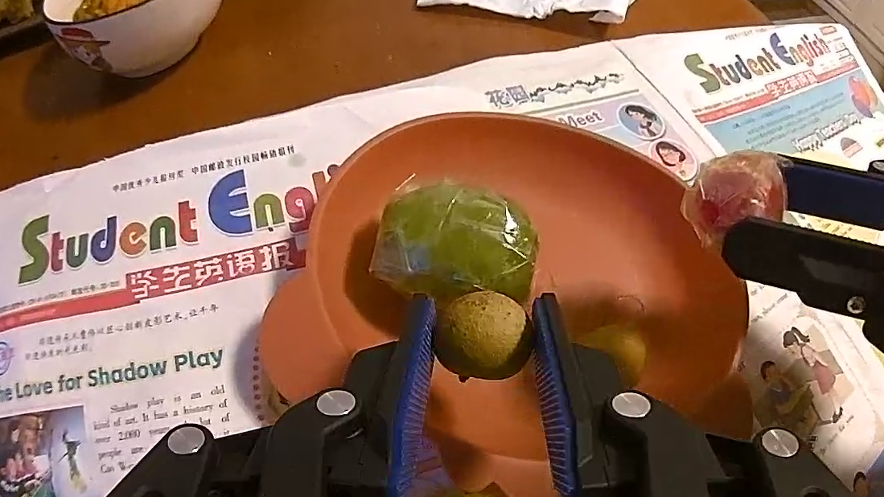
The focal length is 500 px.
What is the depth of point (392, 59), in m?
0.258
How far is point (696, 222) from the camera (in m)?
0.129
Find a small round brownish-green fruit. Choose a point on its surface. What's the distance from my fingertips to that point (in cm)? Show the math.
Where the fingertips would meet: at (479, 322), depth ≈ 13.1 cm
Small round brownish-green fruit: at (483, 338), depth ≈ 11.0 cm
Forward = object depth − fingertip depth = 11.0 − 13.1 = -2.1 cm
Right of the fingertips ≈ 0.1 cm
Down from the fingertips ≈ -0.2 cm
Distance = √(forward² + right² + down²) = √((-2.1)² + 0.1² + (-0.2)²) = 2.1 cm
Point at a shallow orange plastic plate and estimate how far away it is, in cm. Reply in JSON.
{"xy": [622, 254], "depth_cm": 19.6}
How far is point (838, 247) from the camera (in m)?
0.098
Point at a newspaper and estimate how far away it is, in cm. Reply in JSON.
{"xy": [139, 316], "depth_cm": 14.8}
